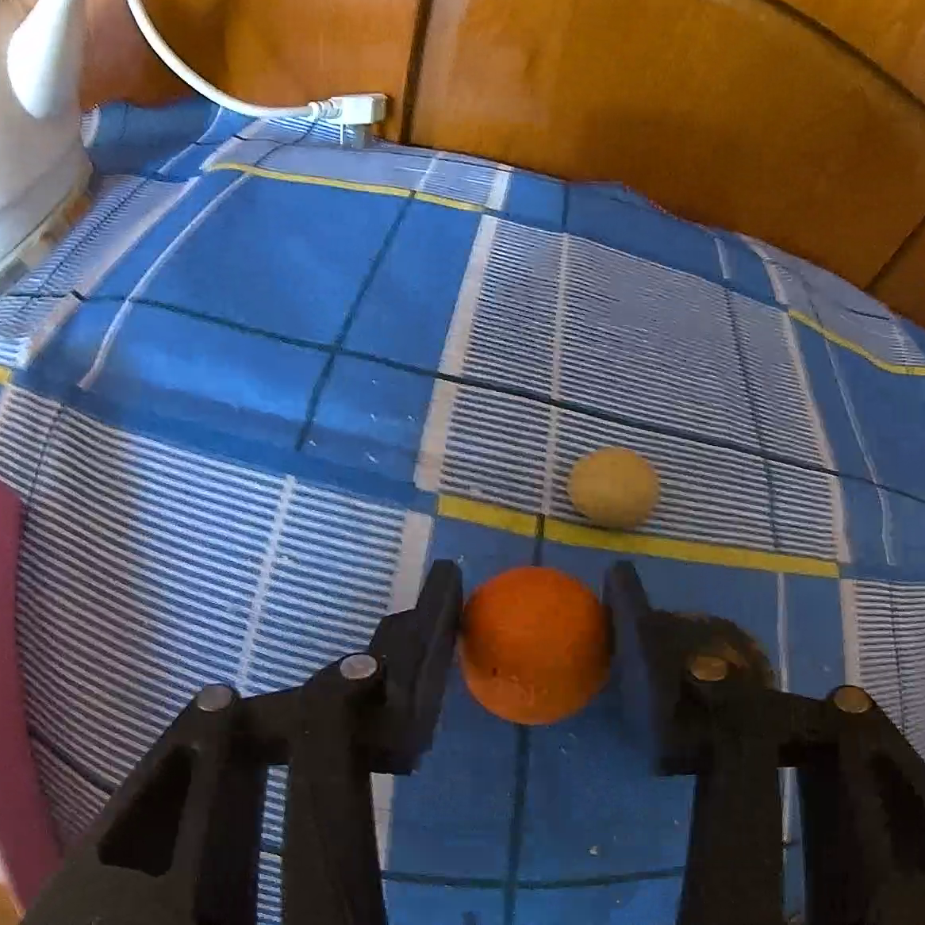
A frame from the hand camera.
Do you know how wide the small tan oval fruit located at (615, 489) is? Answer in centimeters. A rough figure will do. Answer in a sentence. The small tan oval fruit located at (615, 489) is approximately 3 centimeters in width.
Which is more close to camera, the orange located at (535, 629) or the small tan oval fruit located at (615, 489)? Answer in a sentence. When the orange located at (535, 629) and the small tan oval fruit located at (615, 489) are compared by distance to the camera, the closer is the orange.
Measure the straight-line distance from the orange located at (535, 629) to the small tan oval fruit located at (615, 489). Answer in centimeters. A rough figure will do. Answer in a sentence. A straight line from the orange located at (535, 629) to the small tan oval fruit located at (615, 489) would be 6 centimeters long.
